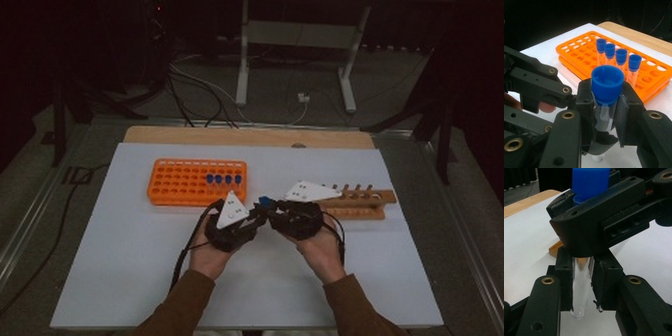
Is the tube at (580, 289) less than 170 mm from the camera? Yes
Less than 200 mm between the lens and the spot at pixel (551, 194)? No
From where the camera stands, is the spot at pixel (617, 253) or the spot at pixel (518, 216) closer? The spot at pixel (617, 253)
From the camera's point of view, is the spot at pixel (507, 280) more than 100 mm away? Yes
